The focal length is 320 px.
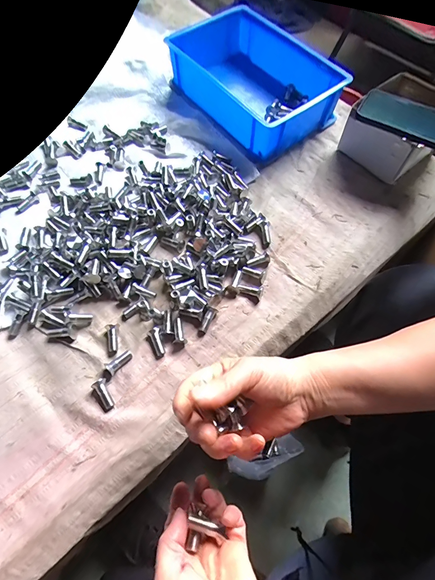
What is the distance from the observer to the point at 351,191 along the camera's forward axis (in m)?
0.560

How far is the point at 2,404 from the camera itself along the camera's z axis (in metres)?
0.399

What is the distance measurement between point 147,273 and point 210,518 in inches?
11.97

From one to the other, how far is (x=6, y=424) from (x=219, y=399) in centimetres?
30.6

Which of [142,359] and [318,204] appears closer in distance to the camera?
[142,359]

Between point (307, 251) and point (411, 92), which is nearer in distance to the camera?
point (307, 251)

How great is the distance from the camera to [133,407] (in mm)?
396

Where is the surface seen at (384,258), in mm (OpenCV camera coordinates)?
(270, -50, 520)

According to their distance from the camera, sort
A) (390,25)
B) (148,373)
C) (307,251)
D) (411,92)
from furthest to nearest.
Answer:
(390,25), (411,92), (307,251), (148,373)

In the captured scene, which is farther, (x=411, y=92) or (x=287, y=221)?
(x=411, y=92)

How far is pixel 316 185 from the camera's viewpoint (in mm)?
560

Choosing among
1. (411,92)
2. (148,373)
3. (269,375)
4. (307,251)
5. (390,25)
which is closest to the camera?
(269,375)

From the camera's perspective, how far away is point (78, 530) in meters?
0.350

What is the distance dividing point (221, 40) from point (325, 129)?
0.333 m

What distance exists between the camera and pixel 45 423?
0.394 meters

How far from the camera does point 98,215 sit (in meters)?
0.506

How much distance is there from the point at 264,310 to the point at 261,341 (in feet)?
0.147

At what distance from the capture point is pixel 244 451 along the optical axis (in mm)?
253

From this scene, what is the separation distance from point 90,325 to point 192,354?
0.147 meters

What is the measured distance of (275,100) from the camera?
63.8 centimetres

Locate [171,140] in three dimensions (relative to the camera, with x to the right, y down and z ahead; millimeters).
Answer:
(-84, -275, 599)

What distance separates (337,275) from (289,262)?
74mm

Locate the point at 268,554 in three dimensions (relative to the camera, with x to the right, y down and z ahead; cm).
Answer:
(9.2, 47.3, 57.7)
